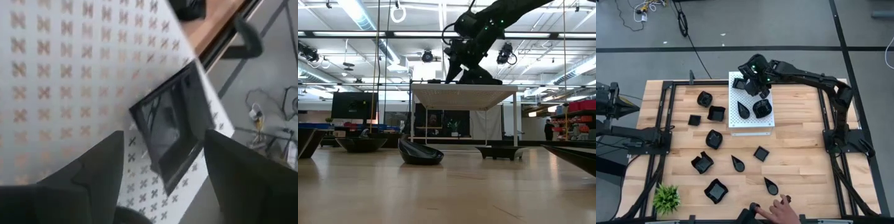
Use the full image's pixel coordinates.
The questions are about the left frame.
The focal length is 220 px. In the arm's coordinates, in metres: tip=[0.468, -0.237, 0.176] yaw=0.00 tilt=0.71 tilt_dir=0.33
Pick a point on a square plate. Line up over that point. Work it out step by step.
Square plate: at (167, 124)
Going straight down, the gripper lands at: (131, 127)
Gap right in the image ≈ 0.020 m
Gap up in the image ≈ 0.000 m
Image right, in the arm's axes = (cos(yaw), sin(yaw)) = (cos(0.00), sin(0.00)) = (1.000, 0.000)
Image up, in the arm's axes = (-sin(yaw), cos(yaw)) = (0.000, 1.000)
Move = gap right · image right + gap up · image up = 0.020 · (1.000, 0.000) + 0.000 · (0.000, 1.000) = (0.020, 0.000) m
Target = tip + move = (0.468, -0.237) + (0.020, 0.000) = (0.488, -0.237) m
Distance to move = √(0.020² + 0.000²) = 0.02000 m
Lined up already (within 0.02 m)? 0.02000 ≥ 0.02, so no
